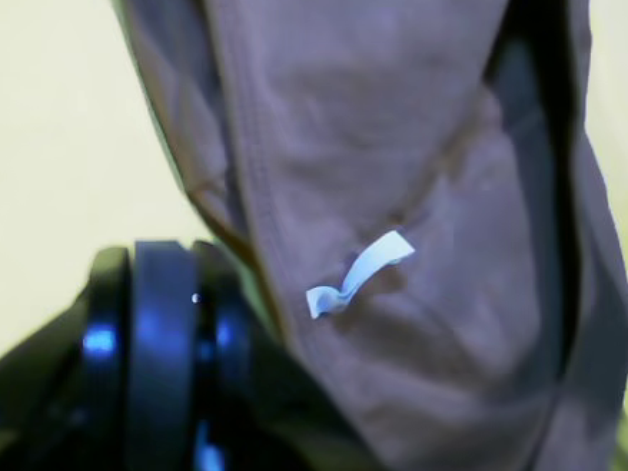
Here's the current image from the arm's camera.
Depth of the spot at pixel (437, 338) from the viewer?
That's 28.5 cm.
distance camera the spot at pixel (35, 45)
The camera is 19.4 cm from the spot at pixel (35, 45).
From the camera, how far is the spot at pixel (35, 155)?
Approximately 18.3 cm.
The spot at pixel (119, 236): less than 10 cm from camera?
no
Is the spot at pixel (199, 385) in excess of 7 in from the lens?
no
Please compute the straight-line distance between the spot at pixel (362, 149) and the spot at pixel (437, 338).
The distance is about 7.1 cm.
